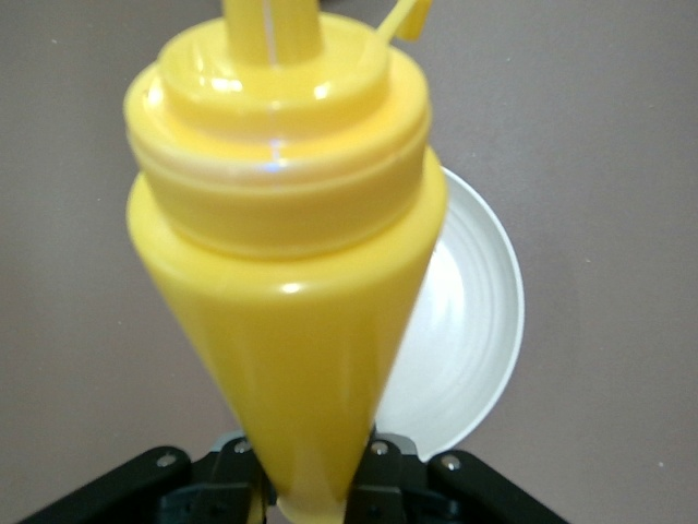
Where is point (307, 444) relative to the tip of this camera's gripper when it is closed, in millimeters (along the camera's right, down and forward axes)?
(1, -19, -69)

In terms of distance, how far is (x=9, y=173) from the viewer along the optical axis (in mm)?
351

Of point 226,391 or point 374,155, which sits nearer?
point 374,155

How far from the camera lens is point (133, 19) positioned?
0.352 meters

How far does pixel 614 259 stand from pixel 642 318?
0.038 metres

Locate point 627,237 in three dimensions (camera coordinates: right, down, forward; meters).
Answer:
(0.171, -0.016, 0.259)

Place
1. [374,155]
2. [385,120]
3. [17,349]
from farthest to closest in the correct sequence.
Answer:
1. [17,349]
2. [385,120]
3. [374,155]

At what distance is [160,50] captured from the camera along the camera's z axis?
0.342 m

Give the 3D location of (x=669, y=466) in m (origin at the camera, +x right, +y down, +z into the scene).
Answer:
(0.180, 0.115, 0.237)

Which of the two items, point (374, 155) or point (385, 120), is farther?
point (385, 120)

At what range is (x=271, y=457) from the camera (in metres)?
0.103

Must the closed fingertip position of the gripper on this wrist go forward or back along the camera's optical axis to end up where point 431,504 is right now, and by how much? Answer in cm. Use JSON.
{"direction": "back", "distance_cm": 5.9}

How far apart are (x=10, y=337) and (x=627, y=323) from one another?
441 millimetres

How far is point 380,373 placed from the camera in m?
0.104

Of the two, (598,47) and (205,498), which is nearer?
(205,498)

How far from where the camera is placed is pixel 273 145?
5.4 centimetres

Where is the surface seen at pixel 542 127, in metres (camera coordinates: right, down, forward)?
(0.127, -0.091, 0.278)

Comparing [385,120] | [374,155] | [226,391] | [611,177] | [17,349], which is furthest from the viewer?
[17,349]

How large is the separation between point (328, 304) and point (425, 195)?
0.145 m

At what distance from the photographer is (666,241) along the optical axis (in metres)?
0.255

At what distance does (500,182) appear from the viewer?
278 millimetres

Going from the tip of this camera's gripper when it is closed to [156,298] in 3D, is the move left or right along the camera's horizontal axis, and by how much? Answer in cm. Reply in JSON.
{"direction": "left", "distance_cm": 13.3}

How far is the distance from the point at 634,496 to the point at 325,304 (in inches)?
10.70

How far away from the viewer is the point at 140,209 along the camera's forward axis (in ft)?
0.215

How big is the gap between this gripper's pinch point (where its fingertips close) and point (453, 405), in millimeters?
111

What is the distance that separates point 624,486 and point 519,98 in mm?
247

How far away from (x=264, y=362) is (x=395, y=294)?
0.026 m
